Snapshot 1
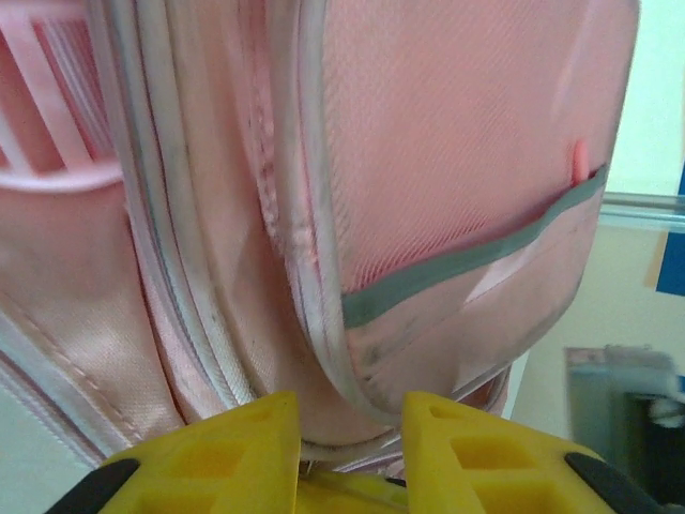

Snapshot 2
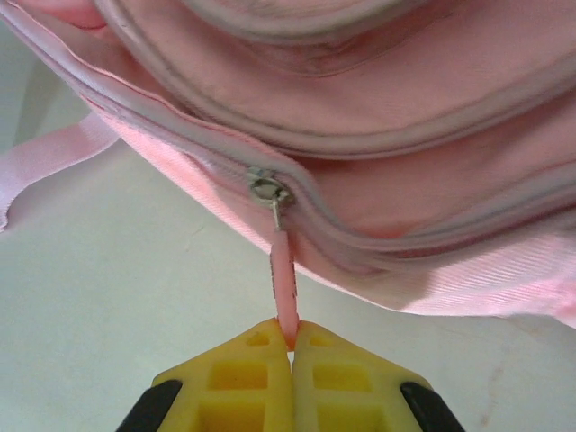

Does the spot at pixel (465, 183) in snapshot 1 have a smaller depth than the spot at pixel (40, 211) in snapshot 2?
yes
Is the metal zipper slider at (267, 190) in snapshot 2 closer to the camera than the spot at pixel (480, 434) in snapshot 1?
no
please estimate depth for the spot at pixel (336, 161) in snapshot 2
110 mm
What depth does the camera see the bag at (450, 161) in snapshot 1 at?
119 mm
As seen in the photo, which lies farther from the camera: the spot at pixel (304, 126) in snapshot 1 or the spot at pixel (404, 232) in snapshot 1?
the spot at pixel (404, 232) in snapshot 1
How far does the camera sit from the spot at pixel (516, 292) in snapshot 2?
99 mm
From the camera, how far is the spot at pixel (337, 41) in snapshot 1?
81 mm
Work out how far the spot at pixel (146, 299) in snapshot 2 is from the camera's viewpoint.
161 mm
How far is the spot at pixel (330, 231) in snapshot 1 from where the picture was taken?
90 mm
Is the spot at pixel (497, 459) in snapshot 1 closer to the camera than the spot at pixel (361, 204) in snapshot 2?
yes
